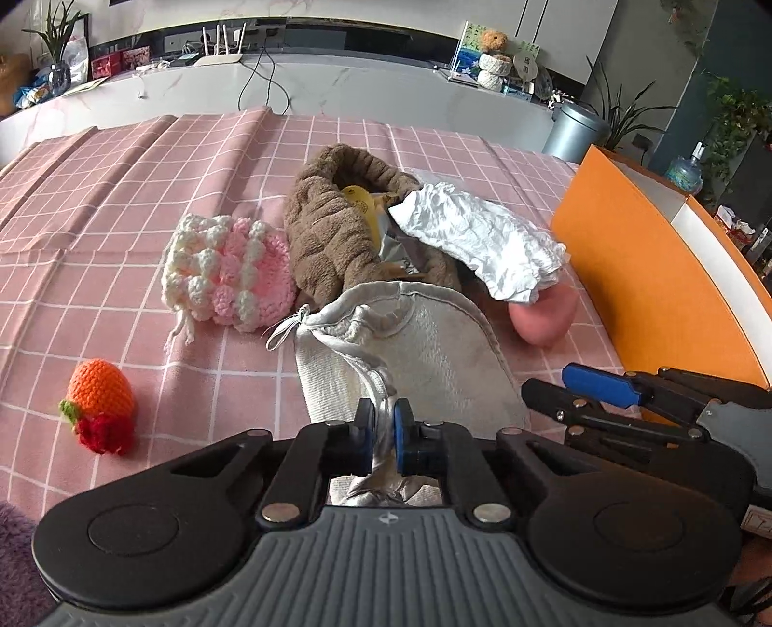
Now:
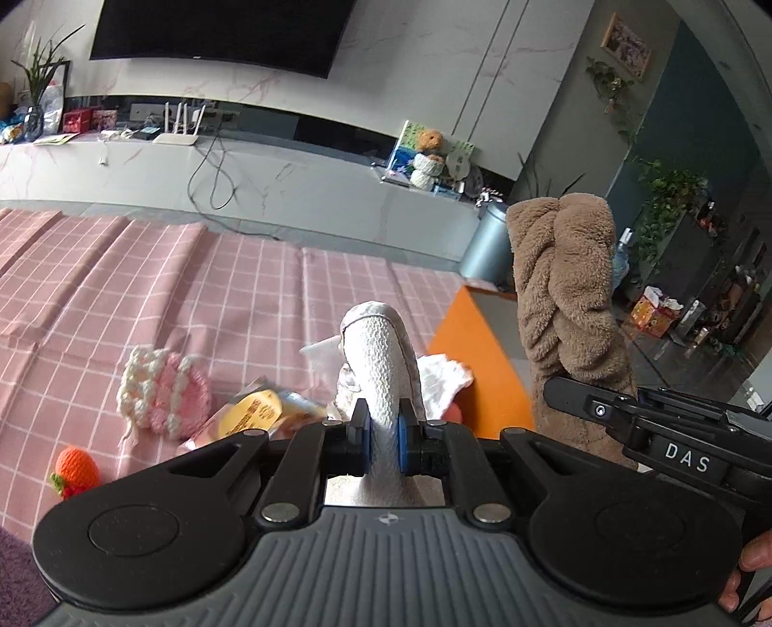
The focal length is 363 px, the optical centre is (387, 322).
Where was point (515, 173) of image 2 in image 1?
[584, 77]
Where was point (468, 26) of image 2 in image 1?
out of view
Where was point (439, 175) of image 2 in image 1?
[507, 76]
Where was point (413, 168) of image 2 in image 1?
[479, 68]
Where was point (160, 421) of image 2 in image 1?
[227, 303]
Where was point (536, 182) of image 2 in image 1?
[607, 87]
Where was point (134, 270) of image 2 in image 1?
[186, 156]
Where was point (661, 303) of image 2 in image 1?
[734, 224]
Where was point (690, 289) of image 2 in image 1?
[761, 215]
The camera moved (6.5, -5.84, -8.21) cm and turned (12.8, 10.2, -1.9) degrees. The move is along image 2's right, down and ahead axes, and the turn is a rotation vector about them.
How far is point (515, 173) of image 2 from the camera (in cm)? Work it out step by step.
Match in image 1: (584, 77)
Lens distortion: too large to triangulate
Depth ≈ 189.7 cm
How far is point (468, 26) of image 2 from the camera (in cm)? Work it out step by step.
Match in image 1: out of view, so can't triangulate
Depth ≈ 130.1 cm
